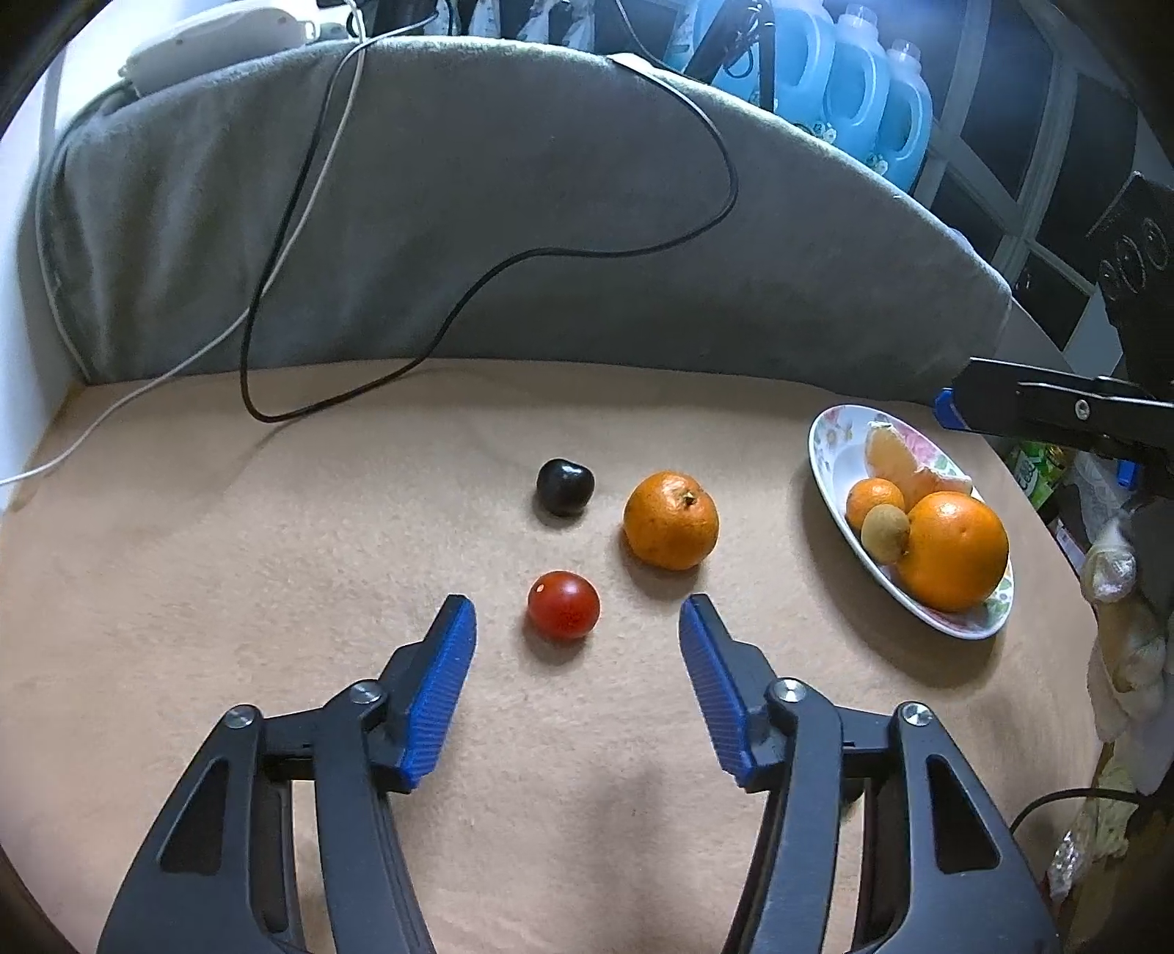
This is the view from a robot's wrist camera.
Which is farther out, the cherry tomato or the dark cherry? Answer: The dark cherry
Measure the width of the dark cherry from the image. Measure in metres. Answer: 0.024 m
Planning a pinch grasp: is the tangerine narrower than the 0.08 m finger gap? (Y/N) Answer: Y
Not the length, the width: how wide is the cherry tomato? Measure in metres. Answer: 0.026 m
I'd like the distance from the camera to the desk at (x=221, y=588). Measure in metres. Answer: 0.134 m
